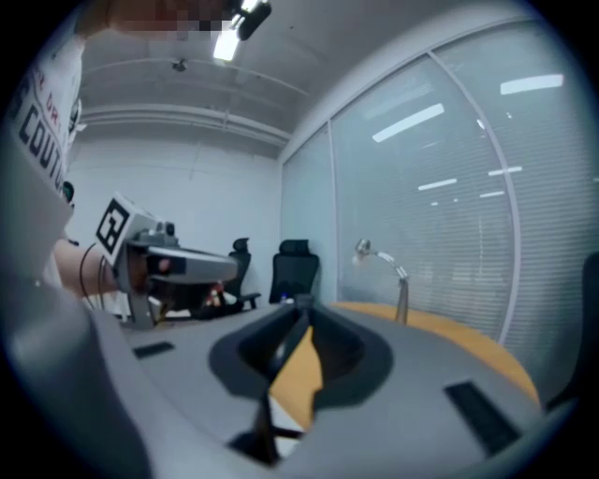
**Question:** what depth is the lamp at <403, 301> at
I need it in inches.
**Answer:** 14.0 in.

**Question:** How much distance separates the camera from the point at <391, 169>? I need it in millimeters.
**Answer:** 748 mm.

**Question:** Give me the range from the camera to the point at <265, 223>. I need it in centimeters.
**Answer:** 211.8 cm.

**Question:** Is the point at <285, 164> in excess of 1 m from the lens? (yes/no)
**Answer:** Yes.

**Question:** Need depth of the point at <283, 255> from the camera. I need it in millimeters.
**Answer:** 1451 mm.

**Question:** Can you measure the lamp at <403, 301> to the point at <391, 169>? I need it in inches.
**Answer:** 30.4 in.

